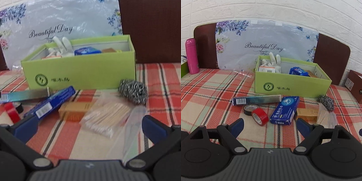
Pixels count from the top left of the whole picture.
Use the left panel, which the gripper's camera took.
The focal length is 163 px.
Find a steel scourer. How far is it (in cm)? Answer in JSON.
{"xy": [133, 90], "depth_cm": 31.0}
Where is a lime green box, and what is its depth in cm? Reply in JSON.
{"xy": [82, 72], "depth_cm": 36.9}
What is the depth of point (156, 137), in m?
0.10
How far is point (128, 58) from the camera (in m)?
0.34
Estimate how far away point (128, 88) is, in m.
0.32
